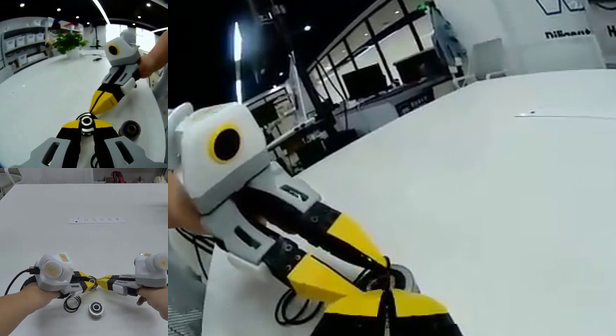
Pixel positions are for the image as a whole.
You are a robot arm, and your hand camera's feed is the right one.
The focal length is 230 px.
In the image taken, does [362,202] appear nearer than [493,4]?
Yes

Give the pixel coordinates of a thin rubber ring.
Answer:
[399, 276]

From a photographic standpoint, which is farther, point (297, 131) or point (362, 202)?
point (297, 131)

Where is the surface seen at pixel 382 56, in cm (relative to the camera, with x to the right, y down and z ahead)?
(-15.4, -201.0, 383.6)

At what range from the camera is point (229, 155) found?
0.450ft

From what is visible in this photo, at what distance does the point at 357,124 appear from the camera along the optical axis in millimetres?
2514

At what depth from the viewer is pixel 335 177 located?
44.8 cm

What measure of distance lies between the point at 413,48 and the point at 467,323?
3.860 metres

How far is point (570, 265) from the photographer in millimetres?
105

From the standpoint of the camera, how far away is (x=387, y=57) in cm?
377.6

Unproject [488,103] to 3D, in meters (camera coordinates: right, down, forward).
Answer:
(0.253, -0.171, 0.557)

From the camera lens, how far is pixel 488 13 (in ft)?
6.131

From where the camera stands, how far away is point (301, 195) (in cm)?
16.9

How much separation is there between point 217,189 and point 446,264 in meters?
0.176

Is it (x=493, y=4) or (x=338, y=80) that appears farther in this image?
(x=338, y=80)

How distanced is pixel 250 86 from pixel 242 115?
5.179m

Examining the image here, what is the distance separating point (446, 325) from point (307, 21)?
451.0 centimetres

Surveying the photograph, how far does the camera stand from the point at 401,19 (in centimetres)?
320.3
